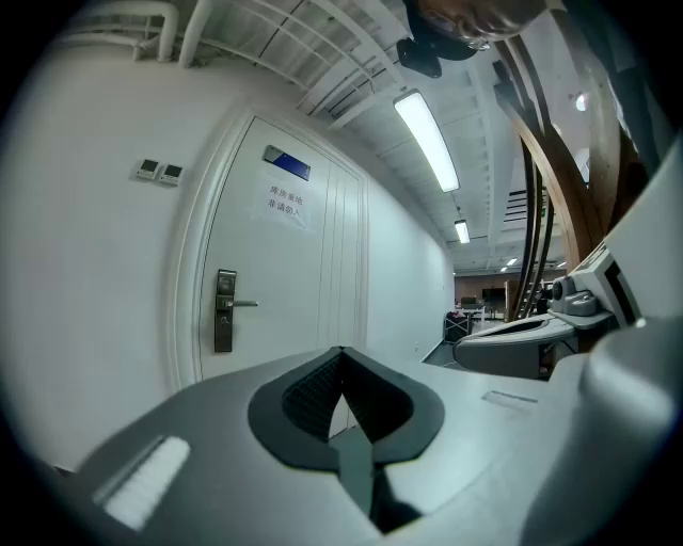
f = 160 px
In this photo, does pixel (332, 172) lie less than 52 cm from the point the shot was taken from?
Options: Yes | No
No

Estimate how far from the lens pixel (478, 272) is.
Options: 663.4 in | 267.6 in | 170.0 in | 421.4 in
170.0 in

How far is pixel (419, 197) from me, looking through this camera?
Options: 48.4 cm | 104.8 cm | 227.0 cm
227.0 cm

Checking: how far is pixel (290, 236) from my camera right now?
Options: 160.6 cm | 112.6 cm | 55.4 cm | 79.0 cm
79.0 cm

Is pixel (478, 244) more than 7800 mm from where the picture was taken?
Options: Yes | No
No

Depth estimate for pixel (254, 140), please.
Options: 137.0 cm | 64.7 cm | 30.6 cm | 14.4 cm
64.7 cm

